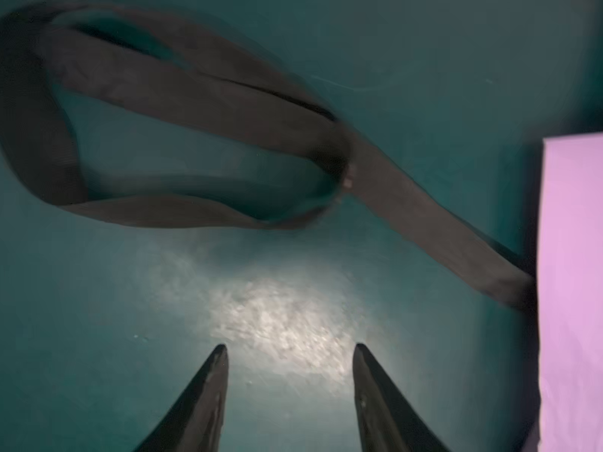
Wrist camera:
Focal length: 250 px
Operator: Could you work out the distance between the spot at pixel [586, 208] and the spot at pixel [193, 33], in m?
Robot: 0.228
Operator: Which one is less deep in the scene, the spot at pixel [193, 33] or the spot at pixel [507, 55]?
Robot: spot at pixel [193, 33]
Operator: If I'm looking through this camera, how far away is the spot at pixel [386, 86], in m?
Robot: 0.133
